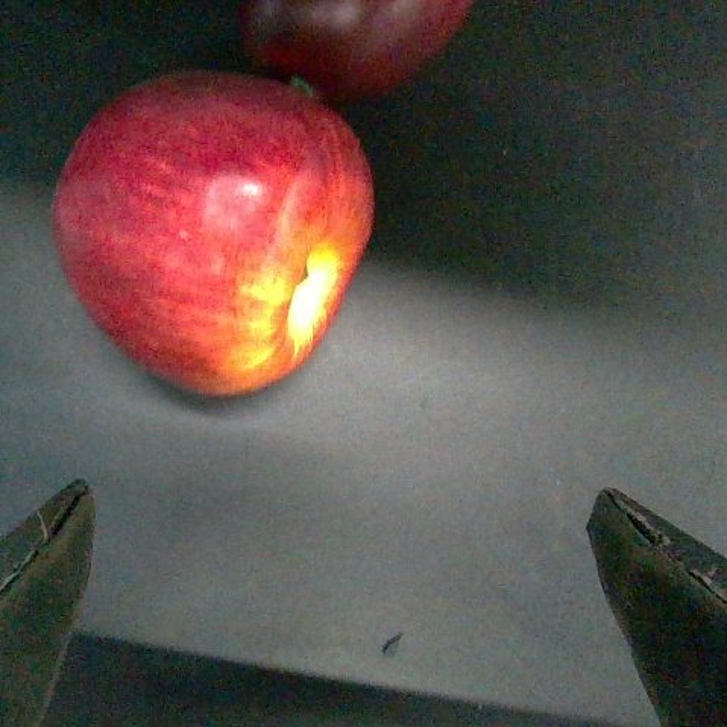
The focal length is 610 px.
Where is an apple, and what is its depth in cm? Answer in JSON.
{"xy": [211, 205], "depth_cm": 12.2}
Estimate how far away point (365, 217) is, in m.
0.151
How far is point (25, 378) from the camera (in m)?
0.195
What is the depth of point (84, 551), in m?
0.096
